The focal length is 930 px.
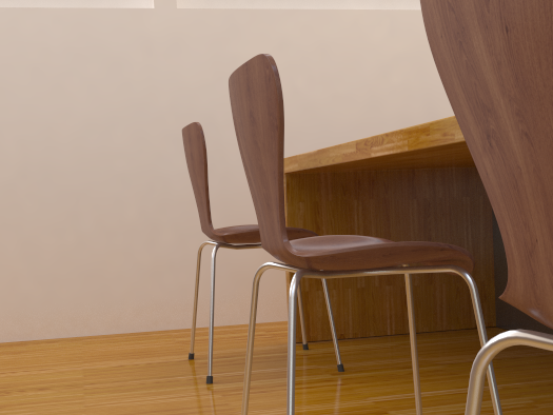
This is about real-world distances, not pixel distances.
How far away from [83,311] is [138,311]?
0.20 meters

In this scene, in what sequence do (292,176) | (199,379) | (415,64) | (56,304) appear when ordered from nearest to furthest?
1. (199,379)
2. (292,176)
3. (56,304)
4. (415,64)

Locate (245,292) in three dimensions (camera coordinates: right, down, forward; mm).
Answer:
(-118, 328, 3604)

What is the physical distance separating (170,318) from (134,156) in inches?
24.6

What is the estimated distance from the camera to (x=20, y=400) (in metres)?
2.35

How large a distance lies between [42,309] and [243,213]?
826mm

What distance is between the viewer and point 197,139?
8.15 feet

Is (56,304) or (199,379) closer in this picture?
(199,379)

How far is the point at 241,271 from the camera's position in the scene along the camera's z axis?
3602 mm

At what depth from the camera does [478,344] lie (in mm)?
2841

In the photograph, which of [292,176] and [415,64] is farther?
[415,64]

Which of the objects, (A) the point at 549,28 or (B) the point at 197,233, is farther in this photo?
(B) the point at 197,233

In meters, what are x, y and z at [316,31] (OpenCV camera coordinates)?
(0.16, -0.69, 3.67)

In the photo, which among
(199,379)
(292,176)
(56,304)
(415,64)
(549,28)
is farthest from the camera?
(415,64)

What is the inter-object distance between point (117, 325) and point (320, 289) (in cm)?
88

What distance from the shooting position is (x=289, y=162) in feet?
9.73

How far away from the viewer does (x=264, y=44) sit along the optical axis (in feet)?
11.9

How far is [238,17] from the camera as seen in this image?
360 centimetres

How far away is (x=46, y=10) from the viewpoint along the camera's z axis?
136 inches

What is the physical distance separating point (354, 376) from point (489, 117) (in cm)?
185

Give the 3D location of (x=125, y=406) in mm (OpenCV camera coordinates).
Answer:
(-358, 472, 2217)

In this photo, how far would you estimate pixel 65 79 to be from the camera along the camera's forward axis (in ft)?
11.4

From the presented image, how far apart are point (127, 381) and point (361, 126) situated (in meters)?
1.60
